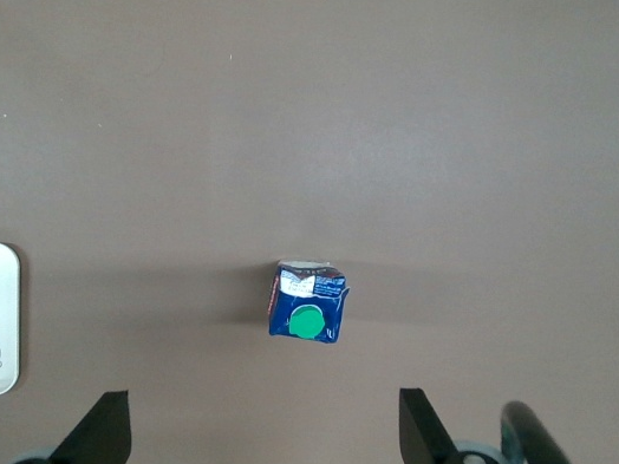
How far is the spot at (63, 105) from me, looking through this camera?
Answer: 0.621 m
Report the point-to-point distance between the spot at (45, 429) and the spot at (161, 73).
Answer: 0.542 m
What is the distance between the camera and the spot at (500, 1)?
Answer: 0.619 m
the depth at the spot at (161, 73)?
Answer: 0.619 m
